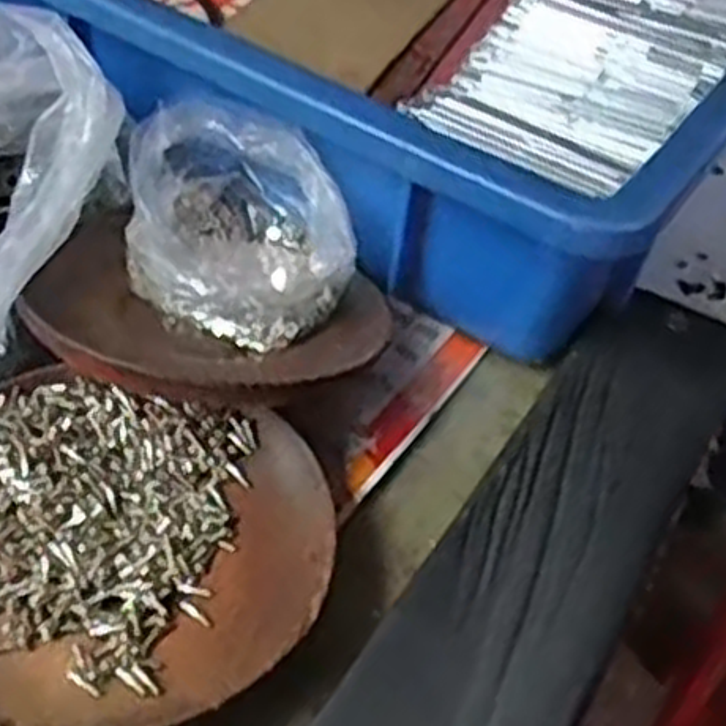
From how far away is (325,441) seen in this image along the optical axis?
330 millimetres

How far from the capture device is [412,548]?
31.4 cm

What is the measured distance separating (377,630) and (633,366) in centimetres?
13.3

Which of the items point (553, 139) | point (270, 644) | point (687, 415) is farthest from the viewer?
point (553, 139)

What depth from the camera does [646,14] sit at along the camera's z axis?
45.2cm

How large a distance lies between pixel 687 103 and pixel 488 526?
0.678 ft

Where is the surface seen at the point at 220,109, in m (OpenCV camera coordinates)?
(-0.048, -0.085, 0.360)

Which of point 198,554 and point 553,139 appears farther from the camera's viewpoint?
point 553,139

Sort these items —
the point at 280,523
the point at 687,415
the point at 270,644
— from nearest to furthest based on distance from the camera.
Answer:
the point at 270,644 → the point at 280,523 → the point at 687,415

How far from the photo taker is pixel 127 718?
25.3 cm

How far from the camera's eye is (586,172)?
1.317 feet

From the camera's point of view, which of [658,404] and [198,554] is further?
[658,404]

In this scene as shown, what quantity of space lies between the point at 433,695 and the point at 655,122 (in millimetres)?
248

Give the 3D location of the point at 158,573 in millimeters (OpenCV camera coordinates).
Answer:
(-53, 54, 284)

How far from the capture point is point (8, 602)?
0.27 metres

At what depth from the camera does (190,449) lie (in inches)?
12.23

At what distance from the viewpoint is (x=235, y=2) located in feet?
1.68

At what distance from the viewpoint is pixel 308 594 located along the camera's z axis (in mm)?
279

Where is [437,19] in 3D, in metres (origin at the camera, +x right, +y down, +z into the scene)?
(0.036, -0.162, 0.510)

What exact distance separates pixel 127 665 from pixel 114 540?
0.04 m

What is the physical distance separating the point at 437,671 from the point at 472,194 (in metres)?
0.13

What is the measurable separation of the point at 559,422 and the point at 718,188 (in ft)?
0.58

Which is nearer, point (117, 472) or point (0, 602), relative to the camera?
point (0, 602)
